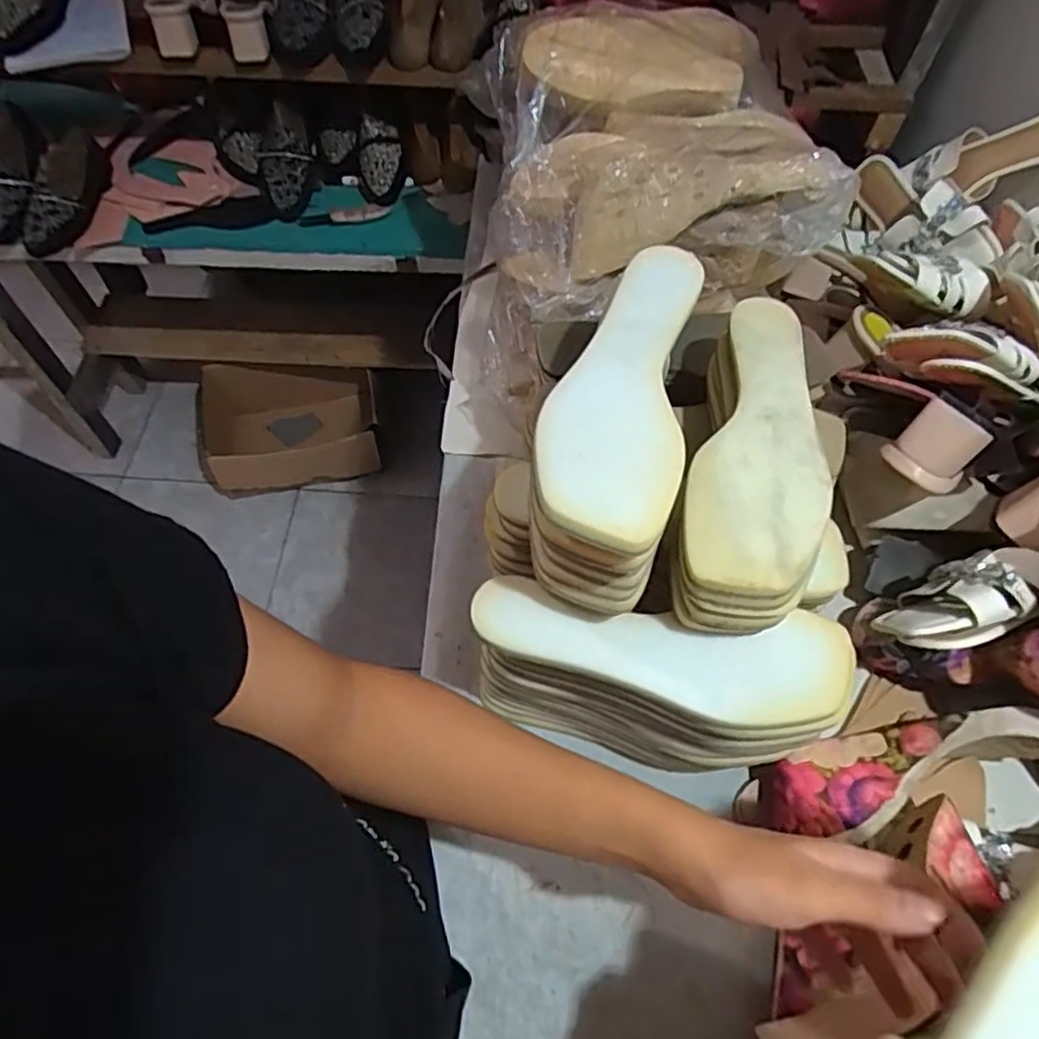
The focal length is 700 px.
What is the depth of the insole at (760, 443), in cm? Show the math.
Opposite edges: (781, 302), (732, 592)
True size ≈ 18.7 cm
Size in the image = √((781 - 732)² + (592 - 302)²) = 294 px
Distance = focal length × true size / size in the image = 700 × 18.7 / 294 = 44.5 cm
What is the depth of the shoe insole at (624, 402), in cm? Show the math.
Opposite edges: (656, 245), (622, 552)
True size ≈ 18.2 cm
Size in the image = √((656 - 622)² + (552 - 245)²) = 309 px
Distance = focal length × true size / size in the image = 700 × 18.2 / 309 = 41.2 cm
